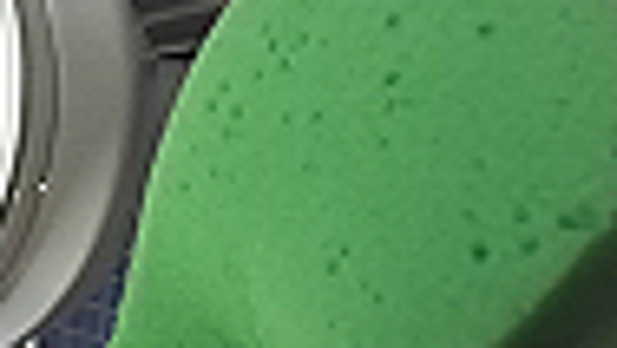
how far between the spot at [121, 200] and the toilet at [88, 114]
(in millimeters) 61
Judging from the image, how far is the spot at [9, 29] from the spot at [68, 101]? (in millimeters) 49
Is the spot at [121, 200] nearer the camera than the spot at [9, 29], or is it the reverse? spot at [9, 29]
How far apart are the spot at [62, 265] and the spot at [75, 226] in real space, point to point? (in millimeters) 34
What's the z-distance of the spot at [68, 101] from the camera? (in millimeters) 326
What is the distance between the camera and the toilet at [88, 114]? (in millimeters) 333
